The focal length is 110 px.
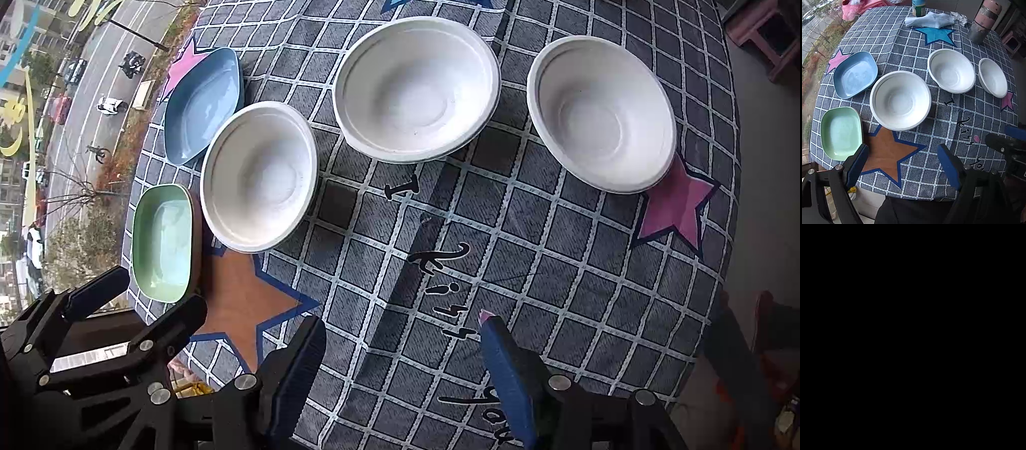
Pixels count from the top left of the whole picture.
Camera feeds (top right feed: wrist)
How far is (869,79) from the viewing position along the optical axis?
0.266 m

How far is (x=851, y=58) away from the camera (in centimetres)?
25.8

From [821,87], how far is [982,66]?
53.9cm

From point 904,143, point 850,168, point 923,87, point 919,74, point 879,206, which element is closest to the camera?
point 850,168

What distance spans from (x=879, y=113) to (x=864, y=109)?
67mm

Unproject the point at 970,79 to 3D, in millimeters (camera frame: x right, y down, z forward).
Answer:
(146, -84, 236)

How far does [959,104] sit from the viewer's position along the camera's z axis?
25.9 centimetres

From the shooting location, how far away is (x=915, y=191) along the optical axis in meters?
0.211

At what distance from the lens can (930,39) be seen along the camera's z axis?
0.296 m

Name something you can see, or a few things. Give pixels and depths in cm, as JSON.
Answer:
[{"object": "checked tablecloth", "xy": [905, 51], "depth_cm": 28.5}, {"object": "green plate", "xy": [841, 133], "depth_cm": 23.6}, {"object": "blue plate", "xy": [855, 75], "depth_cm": 26.8}, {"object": "large white bowl", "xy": [900, 100], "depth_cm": 25.9}]

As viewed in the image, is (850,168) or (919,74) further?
(919,74)

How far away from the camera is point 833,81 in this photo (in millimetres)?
238

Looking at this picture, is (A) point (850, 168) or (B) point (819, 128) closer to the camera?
(A) point (850, 168)

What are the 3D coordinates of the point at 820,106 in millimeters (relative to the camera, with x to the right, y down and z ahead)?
(-300, -22, 243)

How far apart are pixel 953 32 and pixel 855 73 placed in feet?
1.254

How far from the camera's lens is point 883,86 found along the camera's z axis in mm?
229

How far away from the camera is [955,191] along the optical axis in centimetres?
22.2

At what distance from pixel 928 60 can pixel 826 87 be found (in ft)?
1.059
